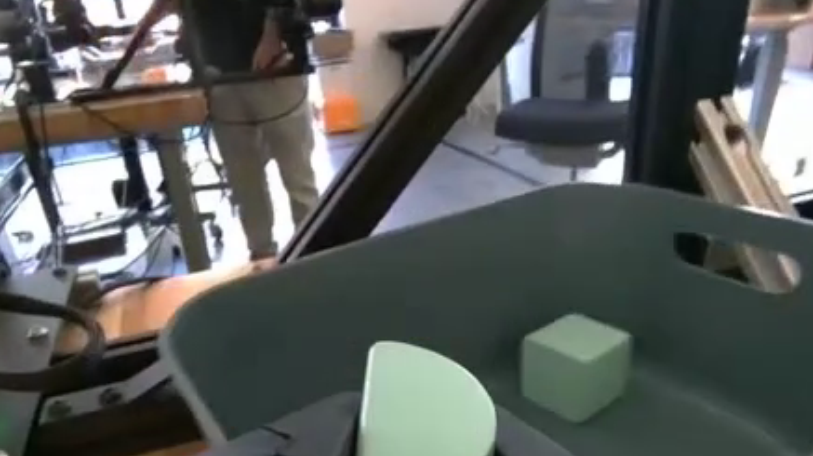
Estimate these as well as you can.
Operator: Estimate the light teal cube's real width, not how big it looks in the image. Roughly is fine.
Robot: roughly 4 cm
